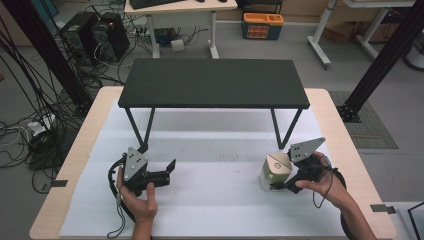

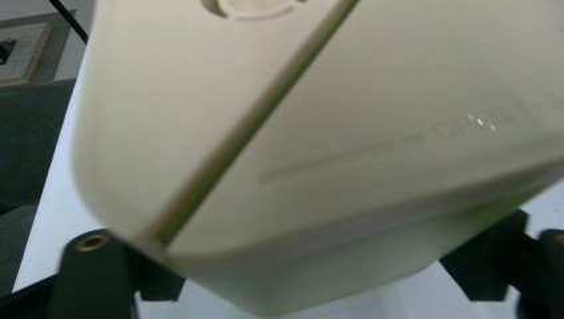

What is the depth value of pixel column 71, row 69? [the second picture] ~47.7 in
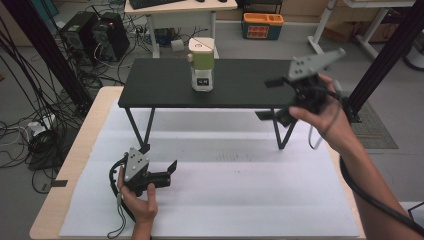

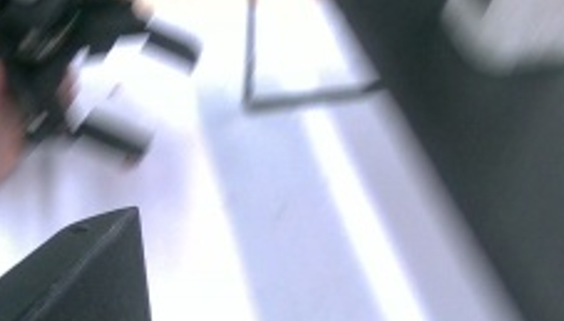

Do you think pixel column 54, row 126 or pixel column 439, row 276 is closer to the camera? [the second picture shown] pixel column 439, row 276
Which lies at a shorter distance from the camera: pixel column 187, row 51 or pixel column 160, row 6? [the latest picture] pixel column 187, row 51
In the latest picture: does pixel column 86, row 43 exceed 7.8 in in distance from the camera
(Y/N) Y
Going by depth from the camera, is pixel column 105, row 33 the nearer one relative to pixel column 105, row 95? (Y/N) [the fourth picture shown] Y
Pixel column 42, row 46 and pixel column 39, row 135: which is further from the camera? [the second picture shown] pixel column 42, row 46
